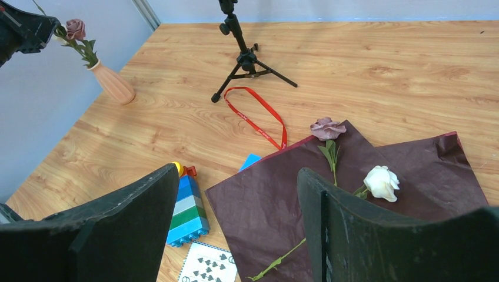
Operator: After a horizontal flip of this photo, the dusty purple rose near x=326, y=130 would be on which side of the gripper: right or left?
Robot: left
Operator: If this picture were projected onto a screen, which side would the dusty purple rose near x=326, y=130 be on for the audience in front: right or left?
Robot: right
